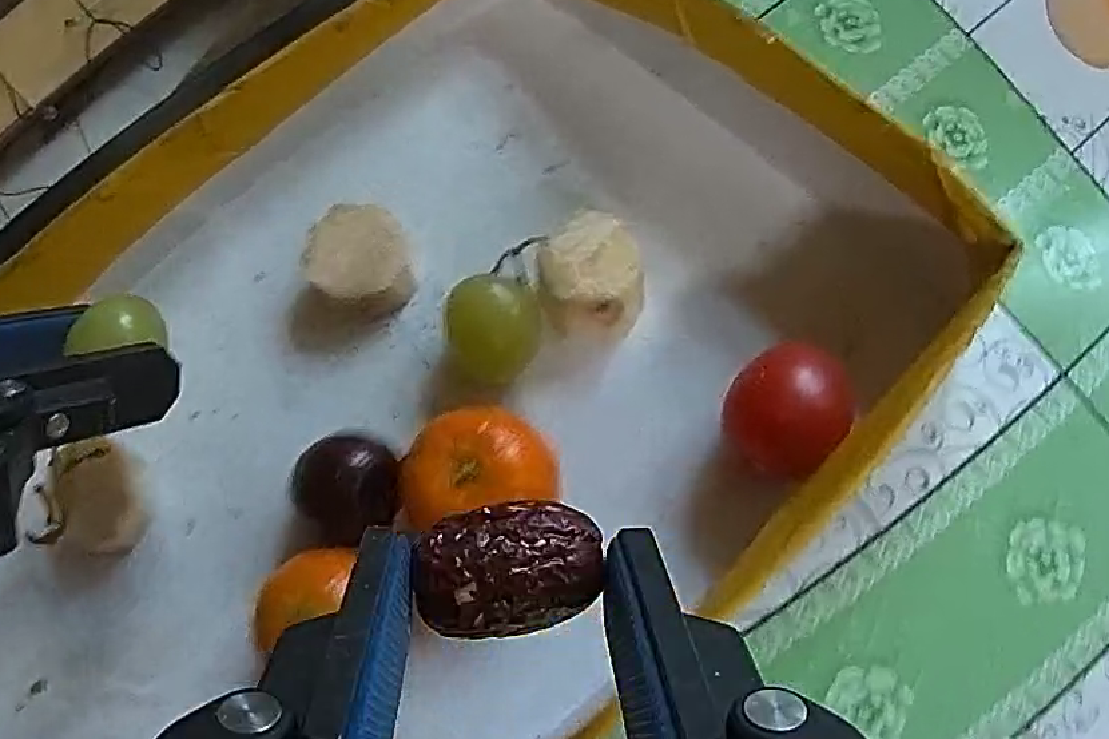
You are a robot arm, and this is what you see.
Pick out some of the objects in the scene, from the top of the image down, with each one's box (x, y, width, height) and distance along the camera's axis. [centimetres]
- beige cut food chunk: [302, 203, 115, 111], 21.9 cm
- beige cut food chunk: [538, 210, 107, 127], 19.8 cm
- red tomato: [722, 341, 133, 137], 16.7 cm
- dark purple grape: [290, 432, 110, 115], 18.6 cm

